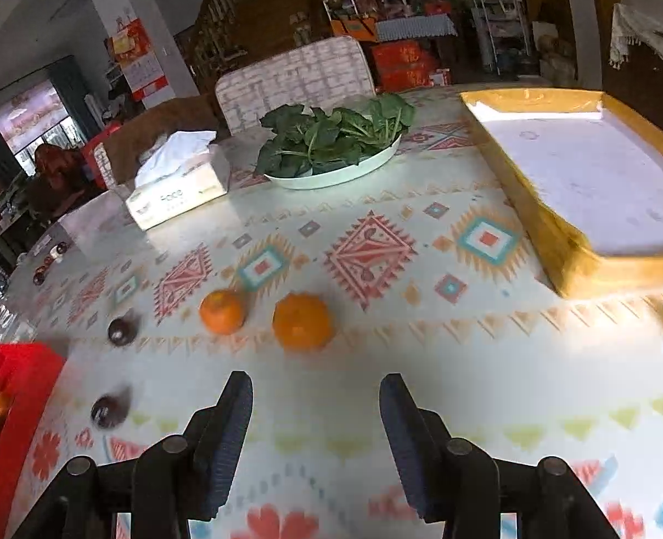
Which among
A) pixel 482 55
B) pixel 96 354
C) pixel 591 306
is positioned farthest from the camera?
pixel 482 55

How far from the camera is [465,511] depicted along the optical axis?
5.1cm

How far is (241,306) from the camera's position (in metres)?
0.23

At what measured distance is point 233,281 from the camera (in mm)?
280

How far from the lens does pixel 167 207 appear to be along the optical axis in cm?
40.9

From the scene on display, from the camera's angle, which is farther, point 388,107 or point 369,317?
point 388,107

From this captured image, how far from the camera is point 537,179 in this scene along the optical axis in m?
0.26

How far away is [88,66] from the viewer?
441.2cm

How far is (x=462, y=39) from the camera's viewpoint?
9.373 feet

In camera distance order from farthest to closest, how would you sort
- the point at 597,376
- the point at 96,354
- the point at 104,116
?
the point at 104,116, the point at 96,354, the point at 597,376

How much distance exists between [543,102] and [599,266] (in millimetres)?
322

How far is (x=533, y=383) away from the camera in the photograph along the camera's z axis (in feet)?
0.48

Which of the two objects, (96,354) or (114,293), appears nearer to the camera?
(96,354)

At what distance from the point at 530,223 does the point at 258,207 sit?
0.898ft

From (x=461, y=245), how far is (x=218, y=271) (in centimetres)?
21.0

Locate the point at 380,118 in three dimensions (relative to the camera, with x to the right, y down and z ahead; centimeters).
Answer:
(5.2, -16.0, 32.8)

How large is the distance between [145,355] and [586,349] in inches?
12.49

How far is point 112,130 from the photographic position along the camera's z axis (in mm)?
2238

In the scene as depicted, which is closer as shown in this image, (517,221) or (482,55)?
(517,221)

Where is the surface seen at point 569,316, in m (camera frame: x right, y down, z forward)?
(0.144, 0.025, 0.165)

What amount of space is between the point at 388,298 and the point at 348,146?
0.566 feet

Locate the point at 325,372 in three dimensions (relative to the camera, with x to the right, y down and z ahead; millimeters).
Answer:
(-3, 60, 191)

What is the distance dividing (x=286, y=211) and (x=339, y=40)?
65.7 cm
